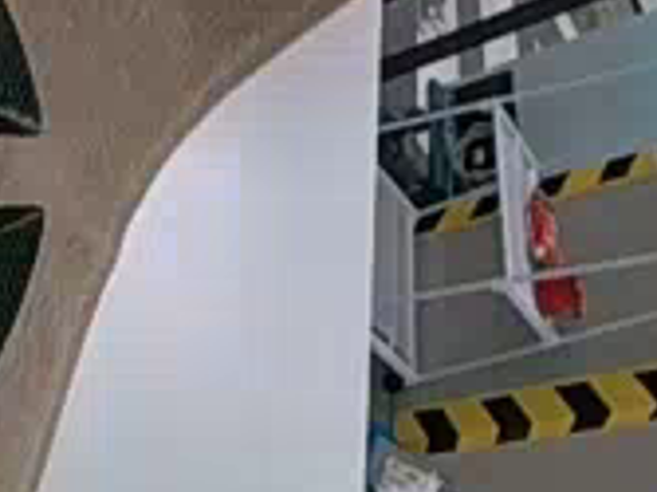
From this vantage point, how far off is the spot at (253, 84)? Somewhere near 42.0 centimeters.
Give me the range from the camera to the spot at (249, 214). It's roughly 38.8 centimeters from the lens.
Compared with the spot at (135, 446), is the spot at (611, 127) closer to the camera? no
